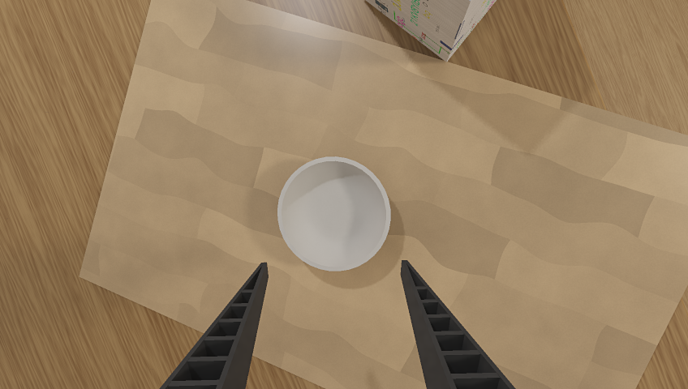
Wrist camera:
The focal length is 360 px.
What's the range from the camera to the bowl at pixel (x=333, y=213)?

25.9 centimetres.

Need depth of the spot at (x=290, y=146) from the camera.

26.5 centimetres.

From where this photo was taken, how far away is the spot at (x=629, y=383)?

23.8 centimetres.

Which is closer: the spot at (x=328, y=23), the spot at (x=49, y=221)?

The spot at (x=328, y=23).

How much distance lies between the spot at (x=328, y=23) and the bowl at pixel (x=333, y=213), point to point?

13.8 centimetres.

